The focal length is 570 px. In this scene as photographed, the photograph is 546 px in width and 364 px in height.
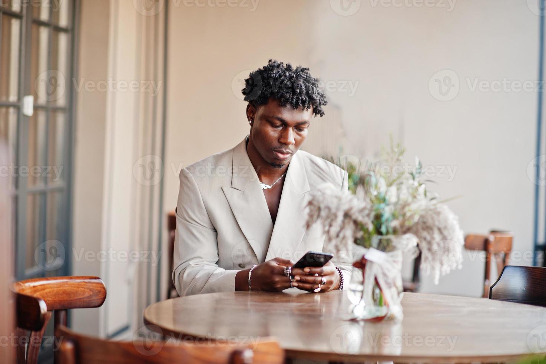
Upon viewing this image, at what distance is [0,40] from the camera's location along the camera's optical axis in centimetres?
283

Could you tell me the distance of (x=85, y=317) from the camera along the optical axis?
3768 mm

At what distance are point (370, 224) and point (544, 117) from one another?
3.80 m

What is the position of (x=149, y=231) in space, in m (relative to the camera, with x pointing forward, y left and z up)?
(4.73, 1.03, -0.41)

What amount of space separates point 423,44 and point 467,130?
0.82 metres

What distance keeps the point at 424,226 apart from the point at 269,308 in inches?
20.2

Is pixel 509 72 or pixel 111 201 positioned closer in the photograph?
pixel 111 201

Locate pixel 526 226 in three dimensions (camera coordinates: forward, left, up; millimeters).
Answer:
(4703, -2107, -364)

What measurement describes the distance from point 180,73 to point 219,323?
3.86 meters

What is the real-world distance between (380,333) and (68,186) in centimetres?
281

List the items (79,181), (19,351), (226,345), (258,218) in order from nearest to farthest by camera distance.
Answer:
(226,345)
(19,351)
(258,218)
(79,181)

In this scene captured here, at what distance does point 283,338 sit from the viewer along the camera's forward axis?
1.36 m

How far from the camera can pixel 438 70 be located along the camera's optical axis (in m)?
4.80

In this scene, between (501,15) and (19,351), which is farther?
(501,15)

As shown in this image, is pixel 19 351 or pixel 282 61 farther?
pixel 282 61

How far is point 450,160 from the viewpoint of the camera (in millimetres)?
4789

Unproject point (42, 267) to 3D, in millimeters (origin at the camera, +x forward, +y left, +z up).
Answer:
(3400, 1385, -513)

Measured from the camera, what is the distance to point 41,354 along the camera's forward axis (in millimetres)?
3420

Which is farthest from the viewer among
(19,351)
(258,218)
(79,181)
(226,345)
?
(79,181)

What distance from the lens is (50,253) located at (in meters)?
3.51

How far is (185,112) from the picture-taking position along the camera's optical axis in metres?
5.07

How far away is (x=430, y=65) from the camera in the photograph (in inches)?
189

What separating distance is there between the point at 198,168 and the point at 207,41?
3.06 metres
